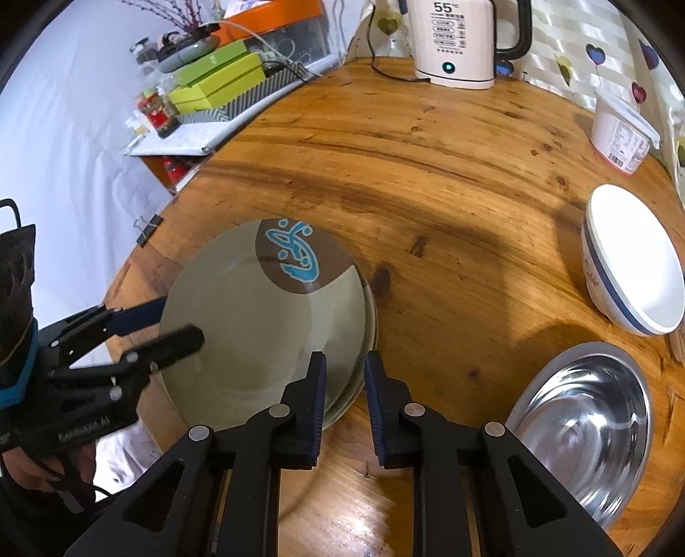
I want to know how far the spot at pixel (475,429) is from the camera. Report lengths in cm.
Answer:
6.6 centimeters.
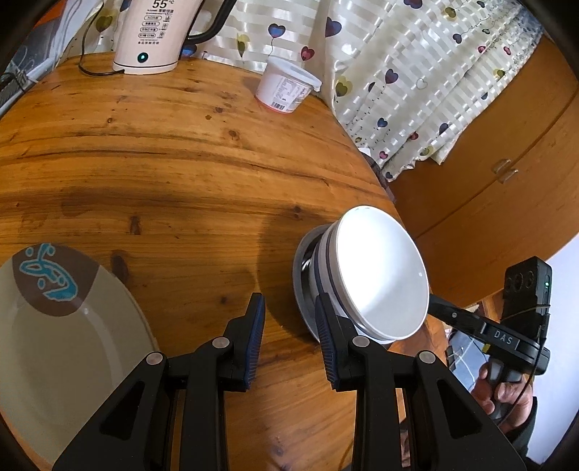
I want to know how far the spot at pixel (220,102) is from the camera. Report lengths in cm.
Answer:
30.1 centimeters.
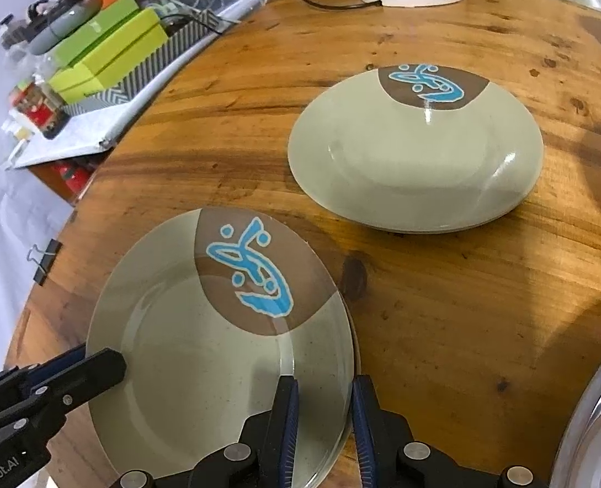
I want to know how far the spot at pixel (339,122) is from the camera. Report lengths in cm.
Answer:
21.0 centimeters.
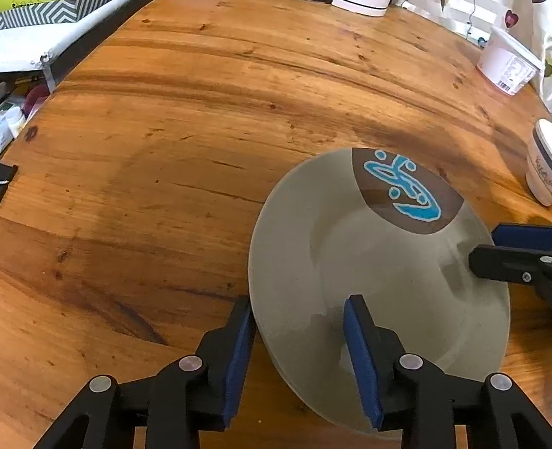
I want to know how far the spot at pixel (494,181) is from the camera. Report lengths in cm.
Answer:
23.7 centimeters.
